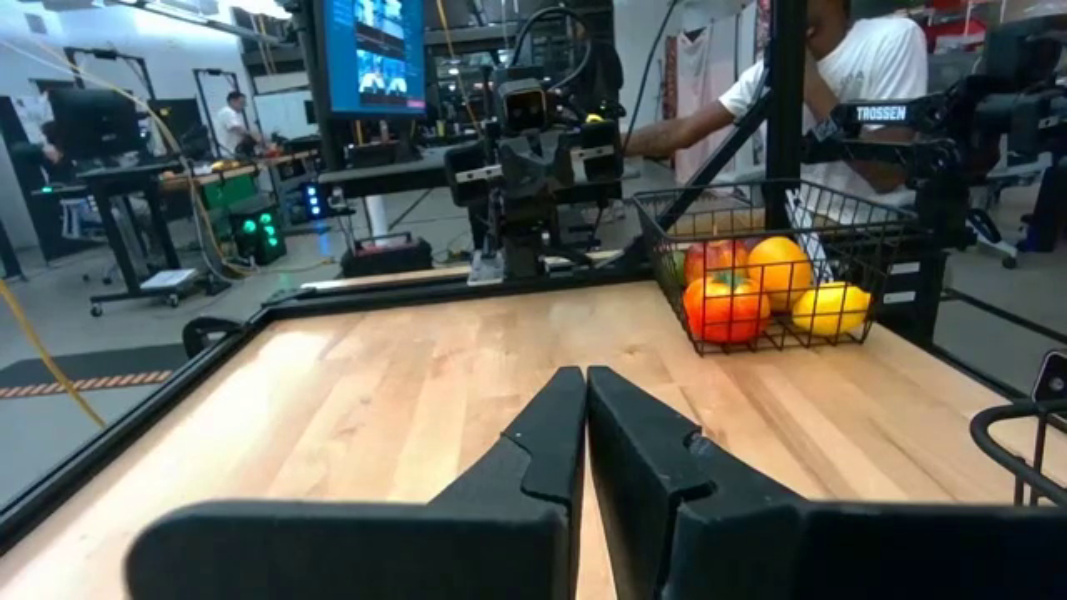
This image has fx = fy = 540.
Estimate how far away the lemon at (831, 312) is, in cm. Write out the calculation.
Real size ≈ 5.2 cm
Endpoints: (831, 282), (831, 335)
Size in pixels = 335 − 282 = 53 px
Depth = focal length × real size / size in pixels = 540 × 5.2 / 53 = 53.0 cm
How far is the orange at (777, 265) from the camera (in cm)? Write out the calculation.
Real size ≈ 6.7 cm
Endpoints: (760, 242), (800, 296)
Size in pixels = √((800 − 760)² + (296 − 242)²) = 67 px
Depth = focal length × real size / size in pixels = 540 × 6.7 / 67 = 54.0 cm
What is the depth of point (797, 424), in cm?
40.6
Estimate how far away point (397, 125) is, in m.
1.625
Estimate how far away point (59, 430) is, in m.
2.394
